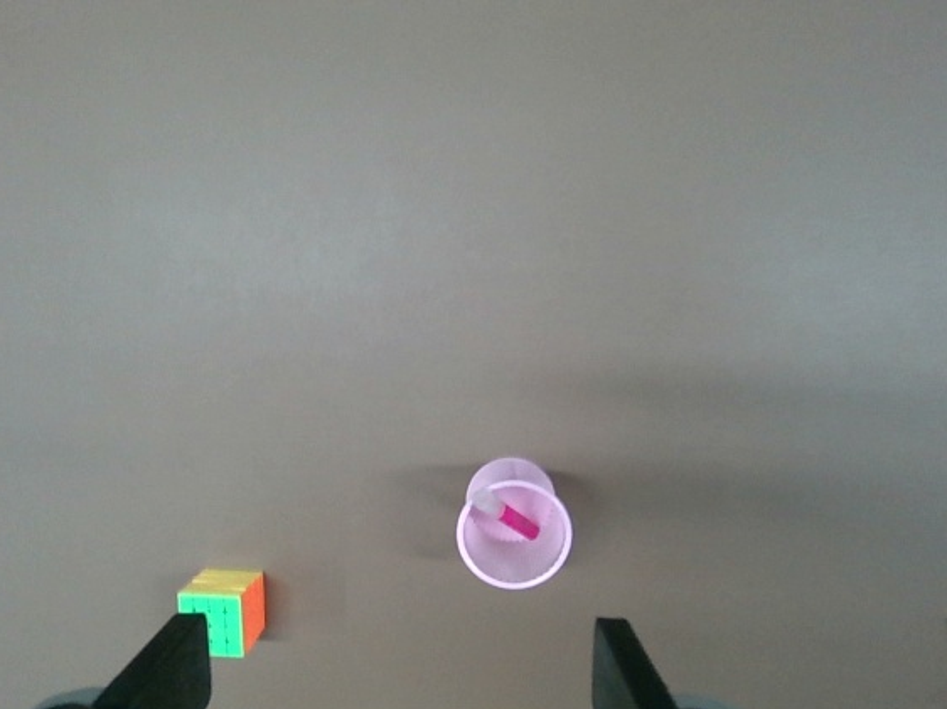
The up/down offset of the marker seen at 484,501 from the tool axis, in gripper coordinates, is 0.037 m down.
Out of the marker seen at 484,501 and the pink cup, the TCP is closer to the marker.
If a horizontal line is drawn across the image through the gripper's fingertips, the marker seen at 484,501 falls above it.
